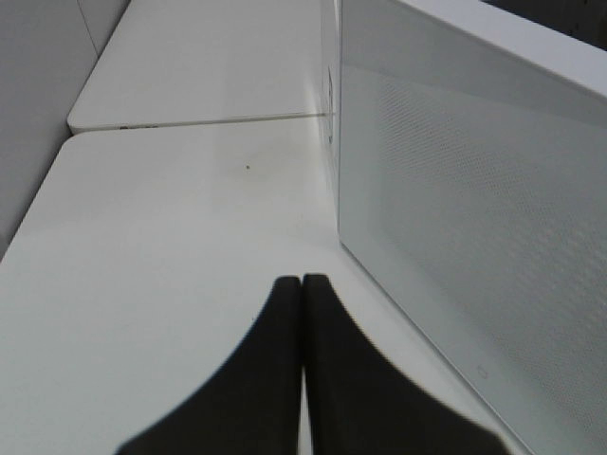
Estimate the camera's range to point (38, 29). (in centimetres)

66.3 centimetres.

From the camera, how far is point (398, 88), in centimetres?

29.9 centimetres.

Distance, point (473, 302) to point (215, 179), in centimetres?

36.7 centimetres.

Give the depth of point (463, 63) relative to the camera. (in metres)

0.243 metres.

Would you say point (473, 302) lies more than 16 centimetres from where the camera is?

Yes.

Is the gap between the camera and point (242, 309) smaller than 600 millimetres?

Yes.

